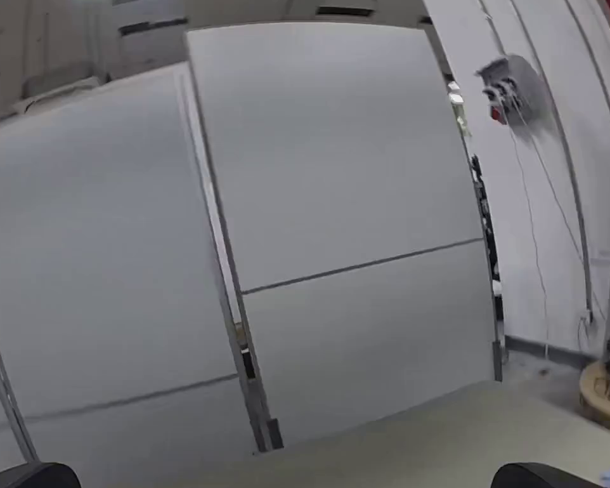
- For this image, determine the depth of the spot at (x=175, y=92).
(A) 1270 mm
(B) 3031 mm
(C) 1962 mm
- A
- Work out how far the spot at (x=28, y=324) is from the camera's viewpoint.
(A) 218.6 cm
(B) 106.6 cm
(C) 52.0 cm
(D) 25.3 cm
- B
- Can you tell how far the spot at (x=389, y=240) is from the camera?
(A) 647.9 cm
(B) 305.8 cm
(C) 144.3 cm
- C
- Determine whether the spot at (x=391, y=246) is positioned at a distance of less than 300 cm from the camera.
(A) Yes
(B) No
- A
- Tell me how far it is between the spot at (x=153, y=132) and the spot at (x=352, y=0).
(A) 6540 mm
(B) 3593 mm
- A
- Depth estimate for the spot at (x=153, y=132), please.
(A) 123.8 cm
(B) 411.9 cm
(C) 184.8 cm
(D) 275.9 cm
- A
